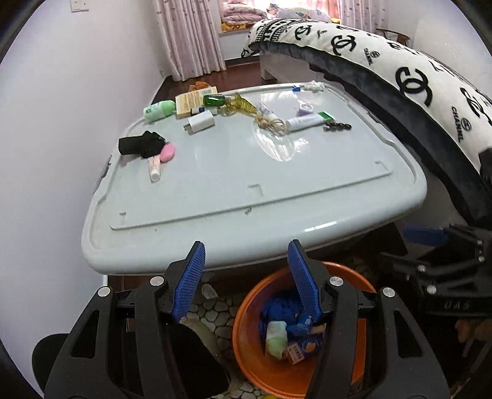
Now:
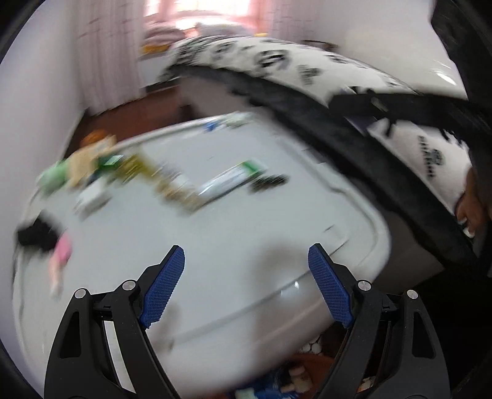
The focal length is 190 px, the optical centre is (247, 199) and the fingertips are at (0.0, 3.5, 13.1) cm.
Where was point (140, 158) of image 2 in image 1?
[241, 101]
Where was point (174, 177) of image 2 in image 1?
[266, 114]
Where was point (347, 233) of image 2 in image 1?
[392, 168]
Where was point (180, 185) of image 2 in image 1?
[271, 119]
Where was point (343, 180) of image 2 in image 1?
[393, 137]
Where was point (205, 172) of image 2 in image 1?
[290, 115]
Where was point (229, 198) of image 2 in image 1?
[308, 132]
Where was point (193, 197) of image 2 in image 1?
[281, 127]
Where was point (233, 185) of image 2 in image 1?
[311, 123]
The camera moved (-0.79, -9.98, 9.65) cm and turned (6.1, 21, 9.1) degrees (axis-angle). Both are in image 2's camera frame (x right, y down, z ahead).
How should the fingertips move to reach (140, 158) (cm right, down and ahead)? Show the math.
Same point in image 1: (241, 101)
Lens distortion: too large to triangulate
Depth ≈ 27.6 cm
Right of the camera ≈ -17.9 cm
Down from the camera ≈ -6.9 cm
From the fingertips = (right, down, depth) - fingertips = (-17.9, -6.9, 27.6) - (0.0, 3.5, 13.1) = (-17.9, -10.4, 14.5) cm
Is that point where the fingertips would close? no
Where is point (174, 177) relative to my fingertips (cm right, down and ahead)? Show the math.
Same point in image 1: (266, 114)
Lens distortion: too large to triangulate
Depth ≈ 27.3 cm
Right of the camera ≈ -11.2 cm
Down from the camera ≈ -3.4 cm
From the fingertips = (right, down, depth) - fingertips = (-11.2, -3.4, 27.3) - (0.0, 3.5, 13.1) = (-11.2, -6.9, 14.2) cm
Is that point where the fingertips would close? no
